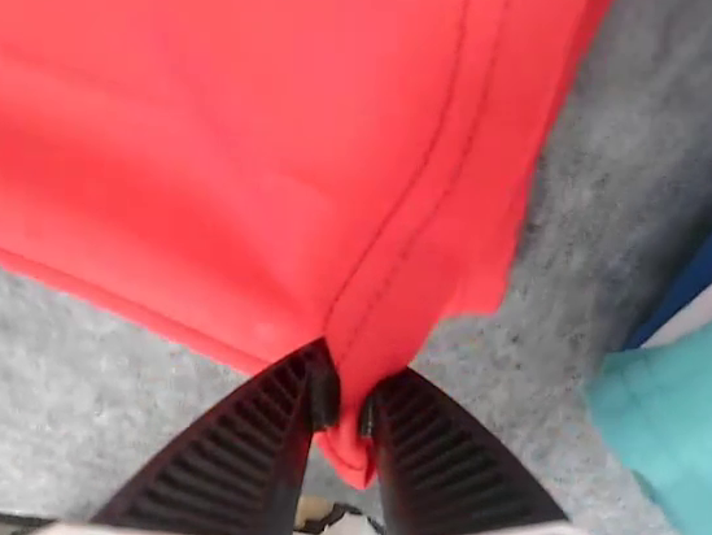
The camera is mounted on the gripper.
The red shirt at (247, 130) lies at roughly 15.9 cm from the camera.
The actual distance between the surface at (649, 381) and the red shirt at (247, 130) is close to 11.9 cm.
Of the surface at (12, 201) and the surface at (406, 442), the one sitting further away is the surface at (12, 201).
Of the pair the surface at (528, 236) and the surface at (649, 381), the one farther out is the surface at (528, 236).
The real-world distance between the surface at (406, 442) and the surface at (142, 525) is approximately 4.4 cm.
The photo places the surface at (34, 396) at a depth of 24.3 cm.
